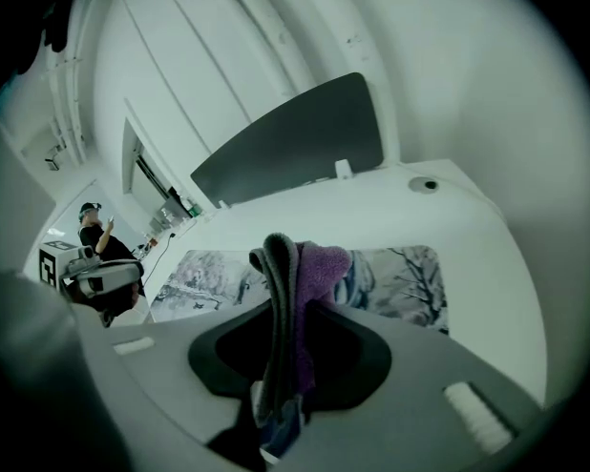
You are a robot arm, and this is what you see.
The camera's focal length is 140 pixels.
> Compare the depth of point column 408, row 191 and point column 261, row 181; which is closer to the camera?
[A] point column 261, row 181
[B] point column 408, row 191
B
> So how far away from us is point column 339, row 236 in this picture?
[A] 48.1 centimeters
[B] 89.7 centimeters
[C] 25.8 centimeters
C
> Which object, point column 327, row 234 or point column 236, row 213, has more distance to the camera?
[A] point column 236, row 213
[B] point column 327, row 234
A
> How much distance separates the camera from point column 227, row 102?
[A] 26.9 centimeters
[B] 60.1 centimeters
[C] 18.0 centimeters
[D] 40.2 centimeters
D
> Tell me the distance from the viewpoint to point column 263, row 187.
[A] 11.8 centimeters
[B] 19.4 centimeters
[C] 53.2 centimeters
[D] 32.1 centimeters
C
